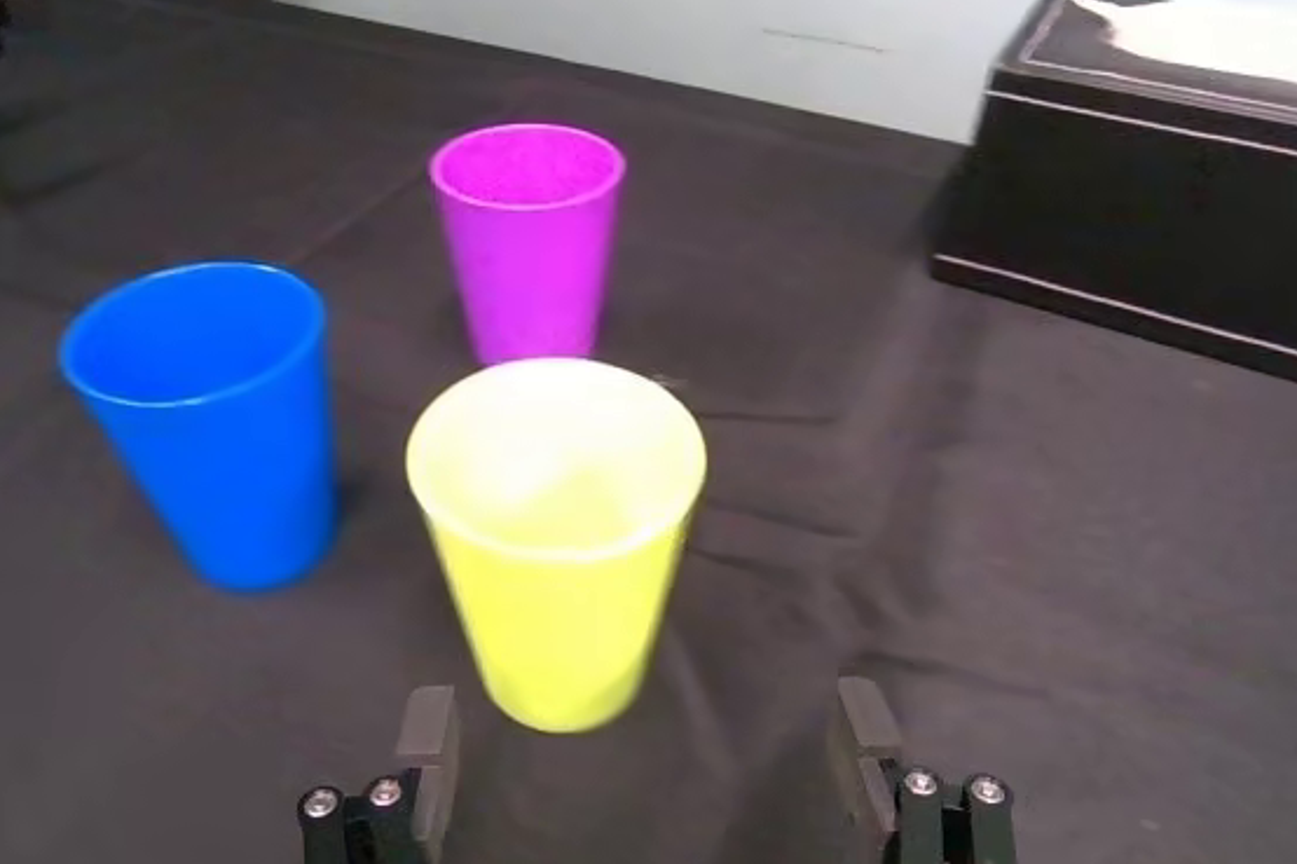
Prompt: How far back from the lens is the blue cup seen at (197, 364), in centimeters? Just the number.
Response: 27.3

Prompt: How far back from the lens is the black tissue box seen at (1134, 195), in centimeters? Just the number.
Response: 34.4

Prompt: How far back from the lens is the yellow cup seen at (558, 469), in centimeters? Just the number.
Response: 23.7

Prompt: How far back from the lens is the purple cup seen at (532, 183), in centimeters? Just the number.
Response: 34.5

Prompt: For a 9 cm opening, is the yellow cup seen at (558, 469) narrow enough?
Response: Yes.

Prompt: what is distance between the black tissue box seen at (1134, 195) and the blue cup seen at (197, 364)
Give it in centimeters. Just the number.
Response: 33.7

